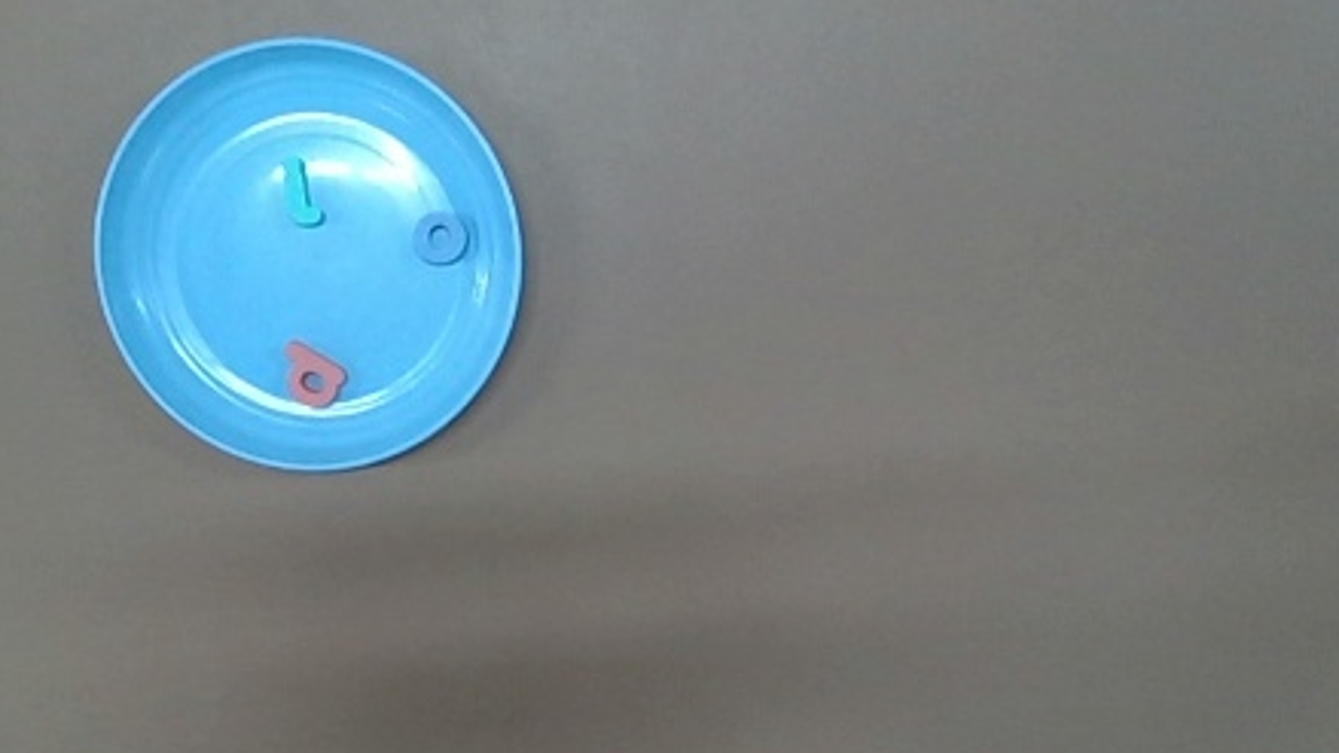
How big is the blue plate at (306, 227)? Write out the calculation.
Actual size ≈ 19.7 cm
Edges: (308, 41), (308, 467)
Size in the image = 467 - 41 = 426 px
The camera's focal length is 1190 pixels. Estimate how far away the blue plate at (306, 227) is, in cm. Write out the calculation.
Depth = focal length × actual size / size in the image = 1190 × 19.7 / 426 = 55.0 cm
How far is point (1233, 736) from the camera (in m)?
0.619
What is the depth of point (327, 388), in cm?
57.5
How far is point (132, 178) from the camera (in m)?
0.546
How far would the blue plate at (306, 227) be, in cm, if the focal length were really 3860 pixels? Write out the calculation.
Depth = focal length × actual size / size in the image = 3860 × 19.7 / 426 = 178.5 cm
